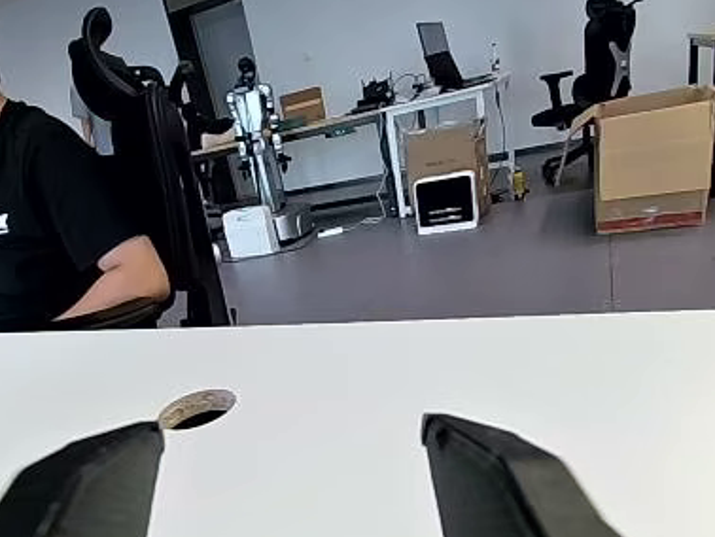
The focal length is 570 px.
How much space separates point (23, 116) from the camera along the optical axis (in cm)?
92.0

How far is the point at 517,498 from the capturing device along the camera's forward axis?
65mm

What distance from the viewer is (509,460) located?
0.234 ft

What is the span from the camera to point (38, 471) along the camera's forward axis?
0.068 m

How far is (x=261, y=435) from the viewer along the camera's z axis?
0.978 ft

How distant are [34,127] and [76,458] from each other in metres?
0.992

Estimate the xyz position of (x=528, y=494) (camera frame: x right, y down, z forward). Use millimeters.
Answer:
(20, 26, 65)

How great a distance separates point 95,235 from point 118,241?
3.4cm

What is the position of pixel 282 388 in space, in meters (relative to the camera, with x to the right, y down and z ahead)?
(-0.046, 0.073, 0.341)

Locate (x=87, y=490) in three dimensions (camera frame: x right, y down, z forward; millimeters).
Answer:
(-34, 28, 67)

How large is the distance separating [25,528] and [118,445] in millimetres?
21

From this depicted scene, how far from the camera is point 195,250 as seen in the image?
100.4cm

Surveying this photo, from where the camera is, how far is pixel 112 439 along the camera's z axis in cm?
7.9

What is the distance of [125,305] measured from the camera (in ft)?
2.807

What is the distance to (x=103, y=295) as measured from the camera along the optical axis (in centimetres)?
87.6
